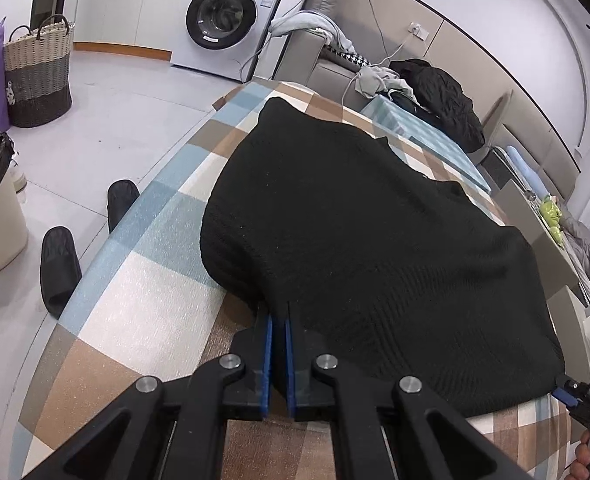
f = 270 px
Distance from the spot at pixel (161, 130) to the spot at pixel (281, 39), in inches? approx 42.3 inches
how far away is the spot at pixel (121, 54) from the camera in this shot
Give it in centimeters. I'd estimate 161.4 centimeters.
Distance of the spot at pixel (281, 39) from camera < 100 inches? yes
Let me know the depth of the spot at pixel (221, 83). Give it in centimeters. The camera is 178.4 centimeters from the spot at pixel (221, 83).
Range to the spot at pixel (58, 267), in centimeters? The spot at pixel (58, 267) sits about 54.6 centimeters away.
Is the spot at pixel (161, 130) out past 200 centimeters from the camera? no
